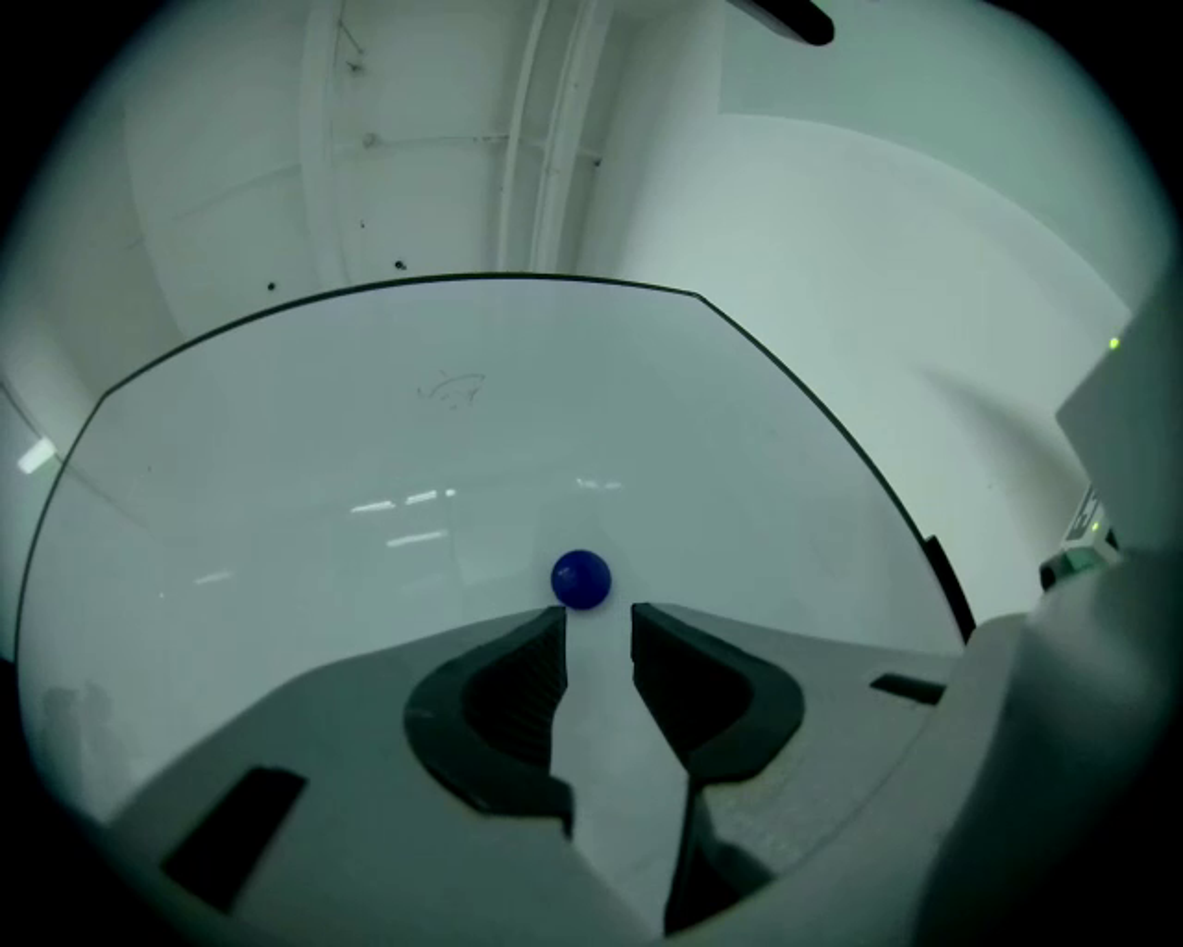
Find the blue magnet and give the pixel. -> column 581, row 578
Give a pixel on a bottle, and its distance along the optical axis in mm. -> bottle not found
